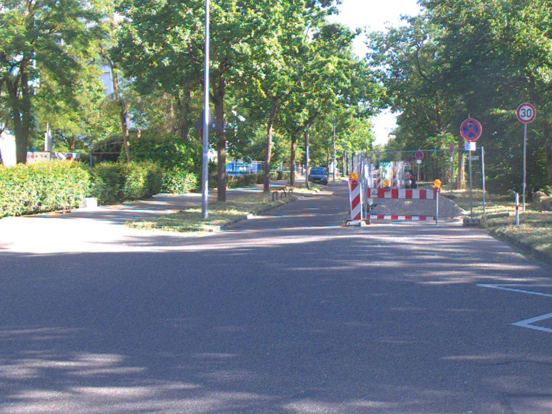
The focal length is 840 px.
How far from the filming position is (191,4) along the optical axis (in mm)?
29541

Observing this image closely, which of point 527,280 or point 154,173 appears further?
point 154,173

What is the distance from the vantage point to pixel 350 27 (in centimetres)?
4578

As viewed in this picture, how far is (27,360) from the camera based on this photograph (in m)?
7.48

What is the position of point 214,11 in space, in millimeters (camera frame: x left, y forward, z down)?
(2169, 29777, -6562)

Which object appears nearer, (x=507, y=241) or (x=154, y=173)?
(x=507, y=241)

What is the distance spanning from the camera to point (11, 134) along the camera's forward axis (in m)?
41.6

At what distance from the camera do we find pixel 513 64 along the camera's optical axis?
28937 millimetres

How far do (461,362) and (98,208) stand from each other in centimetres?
2696

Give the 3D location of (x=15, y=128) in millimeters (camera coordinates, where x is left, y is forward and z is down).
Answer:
(12233, 41208, -3546)

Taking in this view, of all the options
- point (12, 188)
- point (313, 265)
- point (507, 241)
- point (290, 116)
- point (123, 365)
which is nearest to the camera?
point (123, 365)

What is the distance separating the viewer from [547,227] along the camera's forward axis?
1897cm

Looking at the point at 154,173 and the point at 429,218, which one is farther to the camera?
the point at 154,173

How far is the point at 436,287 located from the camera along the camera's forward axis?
11.0m

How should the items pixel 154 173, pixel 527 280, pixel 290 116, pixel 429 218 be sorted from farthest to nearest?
pixel 290 116
pixel 154 173
pixel 429 218
pixel 527 280

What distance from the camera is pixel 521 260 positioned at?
14083mm

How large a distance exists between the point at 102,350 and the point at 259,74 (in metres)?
25.0

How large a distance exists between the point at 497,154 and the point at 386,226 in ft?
48.9

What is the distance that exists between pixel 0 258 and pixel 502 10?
2249 centimetres

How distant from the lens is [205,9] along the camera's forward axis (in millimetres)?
29689

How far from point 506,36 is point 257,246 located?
1575 cm

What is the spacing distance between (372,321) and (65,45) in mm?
36950

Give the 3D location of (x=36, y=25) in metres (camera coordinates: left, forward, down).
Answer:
(9.98, 36.34, -7.28)
